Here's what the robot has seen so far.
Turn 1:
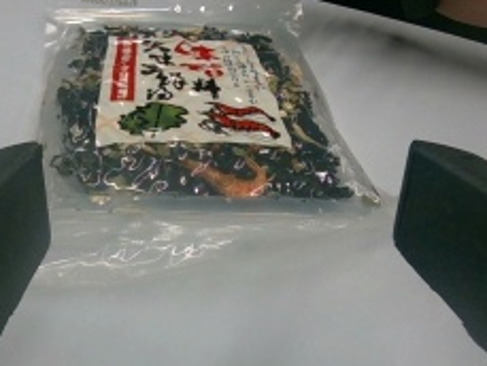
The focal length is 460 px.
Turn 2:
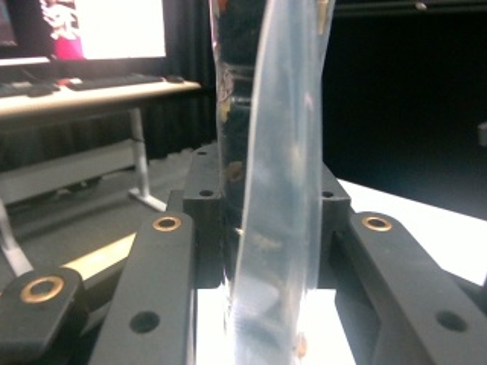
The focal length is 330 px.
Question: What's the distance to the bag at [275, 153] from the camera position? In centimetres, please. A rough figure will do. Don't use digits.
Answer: six centimetres

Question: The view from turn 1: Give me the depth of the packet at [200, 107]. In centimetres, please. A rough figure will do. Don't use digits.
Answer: twenty-five centimetres

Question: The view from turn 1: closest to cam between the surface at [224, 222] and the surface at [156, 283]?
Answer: the surface at [156, 283]

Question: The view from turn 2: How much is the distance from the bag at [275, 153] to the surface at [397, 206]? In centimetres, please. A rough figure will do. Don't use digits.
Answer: sixty-four centimetres

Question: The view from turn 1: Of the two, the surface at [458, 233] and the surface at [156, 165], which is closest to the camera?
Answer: the surface at [458, 233]

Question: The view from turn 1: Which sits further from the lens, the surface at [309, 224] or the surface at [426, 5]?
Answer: the surface at [426, 5]

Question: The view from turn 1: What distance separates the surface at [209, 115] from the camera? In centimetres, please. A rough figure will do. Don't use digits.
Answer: twenty-five centimetres

